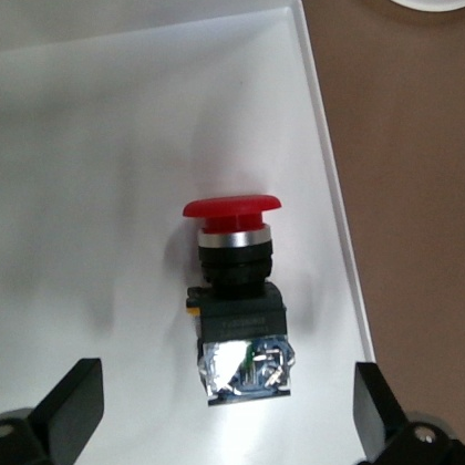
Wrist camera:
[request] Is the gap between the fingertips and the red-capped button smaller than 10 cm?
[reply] Yes.
